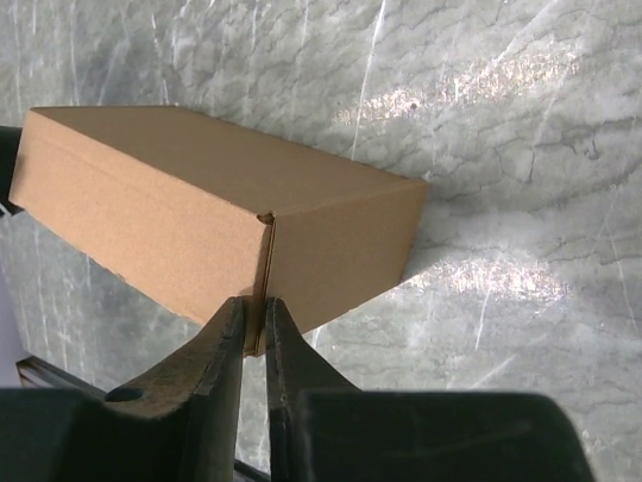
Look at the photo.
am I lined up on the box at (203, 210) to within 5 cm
yes

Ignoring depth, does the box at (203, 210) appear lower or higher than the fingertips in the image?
higher

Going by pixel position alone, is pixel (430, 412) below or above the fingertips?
below

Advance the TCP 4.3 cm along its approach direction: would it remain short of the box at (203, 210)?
no

